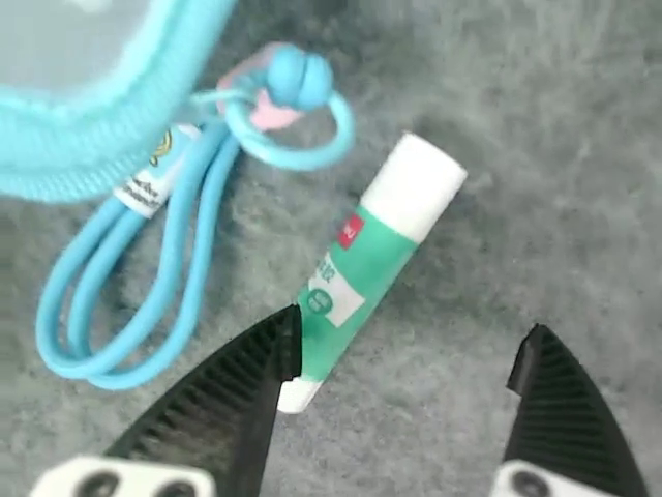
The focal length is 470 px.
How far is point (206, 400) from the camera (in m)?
0.09
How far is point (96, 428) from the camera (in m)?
0.16
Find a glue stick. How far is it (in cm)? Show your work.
Location: (362, 269)
Endpoints: (325, 256), (384, 295)
Apparent span = √((384 − 325)² + (295 − 256)²) = 71 px
Real span ≈ 2.1 cm
Distance from the camera = focal length × real span ÷ apparent span = 470 × 2.1 ÷ 71 = 13.9 cm
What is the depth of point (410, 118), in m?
0.13
